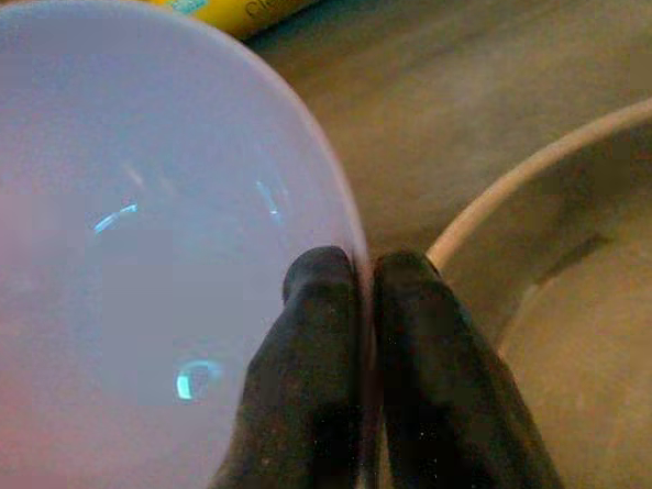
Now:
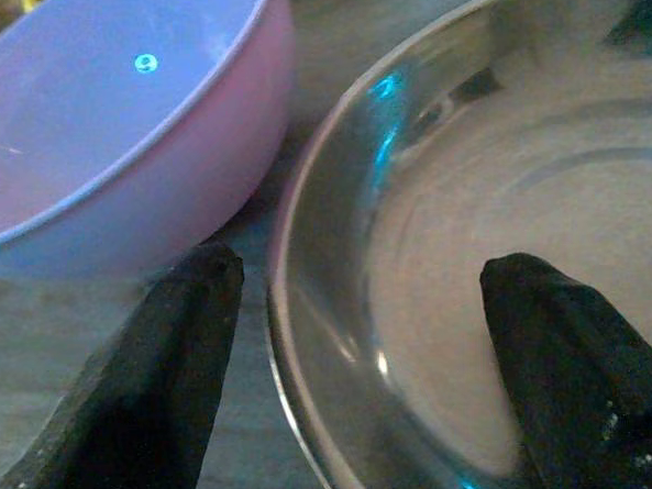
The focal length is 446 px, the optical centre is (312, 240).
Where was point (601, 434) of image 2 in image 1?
on the gripper
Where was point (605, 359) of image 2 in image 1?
on the gripper
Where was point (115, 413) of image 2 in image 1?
on the gripper
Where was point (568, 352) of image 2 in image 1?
on the gripper
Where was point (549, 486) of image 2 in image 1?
on the gripper
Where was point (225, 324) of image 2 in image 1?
on the gripper
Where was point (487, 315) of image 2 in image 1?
on the gripper
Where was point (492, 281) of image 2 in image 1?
on the gripper
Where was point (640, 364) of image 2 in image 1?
on the gripper
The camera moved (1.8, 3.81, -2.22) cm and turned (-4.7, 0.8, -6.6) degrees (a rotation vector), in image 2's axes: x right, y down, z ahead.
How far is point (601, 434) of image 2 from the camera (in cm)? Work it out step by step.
Match in image 1: it moves with the camera, so can't triangulate
Depth by eye ≈ 6.2 cm
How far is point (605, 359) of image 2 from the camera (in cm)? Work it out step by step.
Match in image 1: it moves with the camera, so can't triangulate
Depth by eye ≈ 6.2 cm
